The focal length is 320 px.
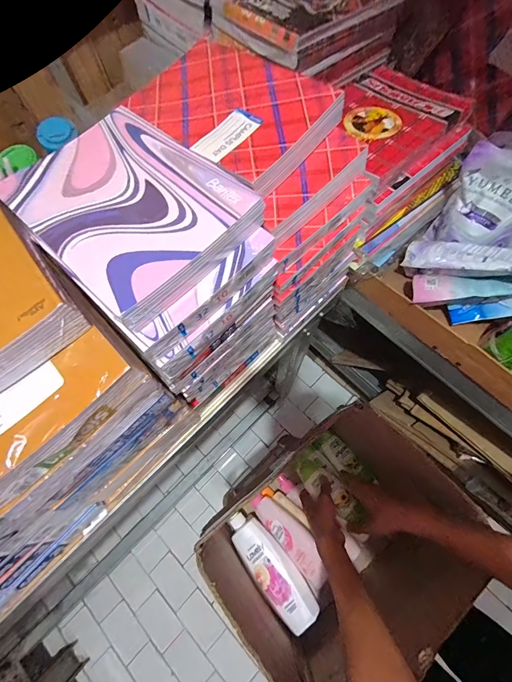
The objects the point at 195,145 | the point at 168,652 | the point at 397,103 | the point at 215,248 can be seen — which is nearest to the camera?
the point at 215,248

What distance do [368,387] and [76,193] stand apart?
999 mm

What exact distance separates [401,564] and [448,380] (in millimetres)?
367

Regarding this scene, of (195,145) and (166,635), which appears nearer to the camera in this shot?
(195,145)

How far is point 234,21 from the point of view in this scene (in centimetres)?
46.5

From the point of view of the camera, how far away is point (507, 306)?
0.486 m

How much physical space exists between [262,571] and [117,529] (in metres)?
0.755

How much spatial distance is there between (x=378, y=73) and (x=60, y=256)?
0.600 meters

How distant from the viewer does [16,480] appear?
0.250m

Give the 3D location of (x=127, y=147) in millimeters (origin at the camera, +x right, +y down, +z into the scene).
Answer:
(-129, -194, 320)

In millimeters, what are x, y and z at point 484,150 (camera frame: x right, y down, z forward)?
(337, -281, 469)

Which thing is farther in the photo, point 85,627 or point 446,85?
point 85,627

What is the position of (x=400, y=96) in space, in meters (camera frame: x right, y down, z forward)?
(0.234, -0.396, 0.516)

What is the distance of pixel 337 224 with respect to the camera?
1.270ft

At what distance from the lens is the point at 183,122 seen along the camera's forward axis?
0.350 metres

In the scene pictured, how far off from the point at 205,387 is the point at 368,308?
0.358 m

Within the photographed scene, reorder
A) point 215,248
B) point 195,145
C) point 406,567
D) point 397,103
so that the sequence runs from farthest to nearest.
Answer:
point 406,567 > point 397,103 > point 195,145 > point 215,248

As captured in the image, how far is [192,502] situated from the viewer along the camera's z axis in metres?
1.154

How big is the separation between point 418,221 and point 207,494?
1.080 metres

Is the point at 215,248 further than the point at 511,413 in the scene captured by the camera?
No

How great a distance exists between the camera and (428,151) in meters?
0.490

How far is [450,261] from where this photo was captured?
0.505m

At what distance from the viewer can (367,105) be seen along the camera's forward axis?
1.651 feet
